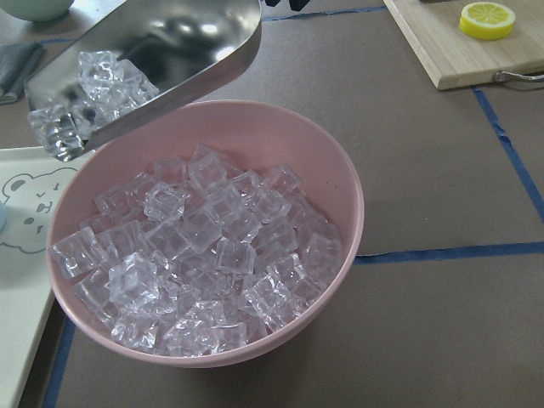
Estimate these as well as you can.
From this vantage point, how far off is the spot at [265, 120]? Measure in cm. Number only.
31.0
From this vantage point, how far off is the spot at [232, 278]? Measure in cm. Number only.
27.2
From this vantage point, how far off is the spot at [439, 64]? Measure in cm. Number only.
44.6
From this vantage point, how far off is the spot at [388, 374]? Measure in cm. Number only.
27.4
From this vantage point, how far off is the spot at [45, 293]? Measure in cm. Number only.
33.1
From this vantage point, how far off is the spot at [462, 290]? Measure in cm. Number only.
30.5
